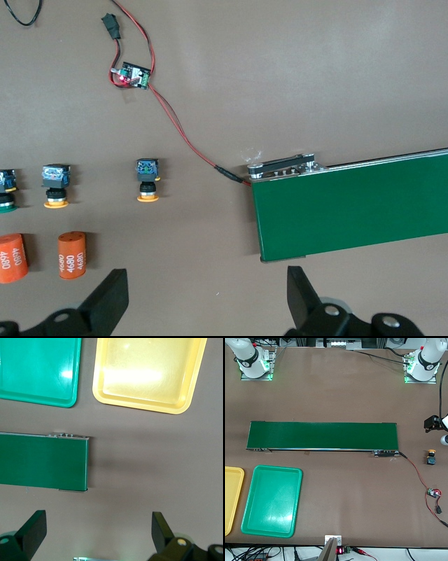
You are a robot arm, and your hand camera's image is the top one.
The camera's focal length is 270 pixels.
- Work out how far the orange cylinders @ <69, 254> is from the camera's viewpoint. In centimeters, please.
- About 50 cm from the camera.
- Give me the depth of the spot at pixel <96, 46>. In centimeters, please.
- The camera is 46 cm from the spot at pixel <96, 46>.
- i need the depth for the spot at pixel <22, 210>
In centimeters, please.
- Maybe 53 cm.
- depth of the spot at pixel <229, 124>
In centimeters, please.
- That's 50 cm.
